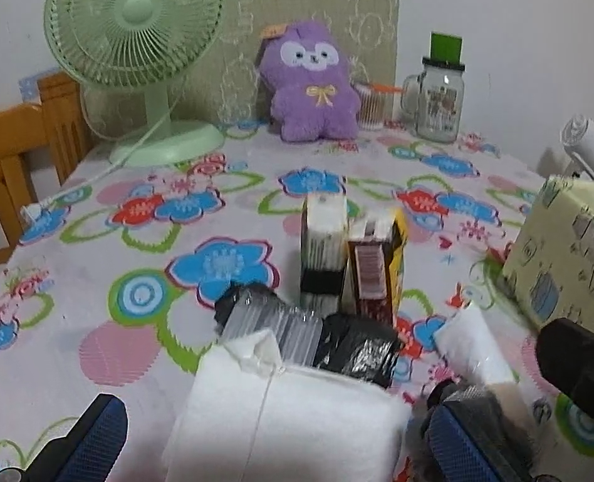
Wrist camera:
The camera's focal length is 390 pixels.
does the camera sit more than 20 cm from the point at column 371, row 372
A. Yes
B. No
B. No
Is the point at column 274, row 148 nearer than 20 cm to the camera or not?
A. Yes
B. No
B. No
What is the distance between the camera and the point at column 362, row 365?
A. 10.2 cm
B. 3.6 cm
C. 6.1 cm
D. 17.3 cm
D. 17.3 cm
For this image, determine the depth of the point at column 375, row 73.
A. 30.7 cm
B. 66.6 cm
B. 66.6 cm
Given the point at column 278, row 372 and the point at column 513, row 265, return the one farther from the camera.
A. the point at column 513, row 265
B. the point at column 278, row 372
A. the point at column 513, row 265
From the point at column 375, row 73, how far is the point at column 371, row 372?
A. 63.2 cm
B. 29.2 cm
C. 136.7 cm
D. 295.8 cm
A. 63.2 cm
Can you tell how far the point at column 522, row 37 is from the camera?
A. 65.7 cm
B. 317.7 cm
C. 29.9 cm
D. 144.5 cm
A. 65.7 cm
